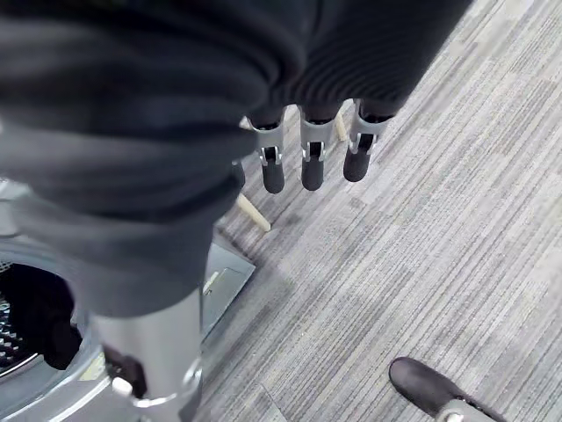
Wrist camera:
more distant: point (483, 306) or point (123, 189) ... point (483, 306)
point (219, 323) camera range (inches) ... 26.7
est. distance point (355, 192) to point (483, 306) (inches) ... 13.7
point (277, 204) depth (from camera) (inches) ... 30.2
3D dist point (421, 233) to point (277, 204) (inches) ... 13.9
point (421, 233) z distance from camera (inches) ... 23.7
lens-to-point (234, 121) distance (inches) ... 2.5
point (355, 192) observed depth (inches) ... 27.5
